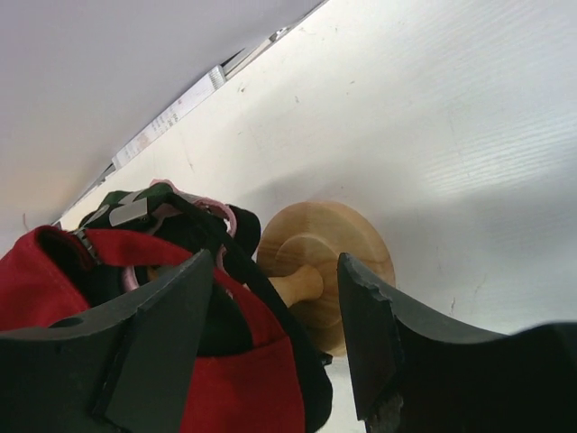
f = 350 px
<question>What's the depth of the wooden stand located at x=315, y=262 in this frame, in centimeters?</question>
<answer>Around 34.1 cm.</answer>
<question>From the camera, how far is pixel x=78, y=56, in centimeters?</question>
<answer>Depth: 36.8 cm.</answer>
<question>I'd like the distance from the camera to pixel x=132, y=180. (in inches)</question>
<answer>Pixel x=132, y=180 sits about 23.5 in away.</answer>
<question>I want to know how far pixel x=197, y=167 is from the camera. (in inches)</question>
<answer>Roughly 18.9 in from the viewpoint.</answer>
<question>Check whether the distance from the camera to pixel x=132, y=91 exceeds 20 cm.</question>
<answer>yep</answer>
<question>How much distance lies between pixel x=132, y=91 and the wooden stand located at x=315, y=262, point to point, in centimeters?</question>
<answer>Close to 33.6 cm.</answer>
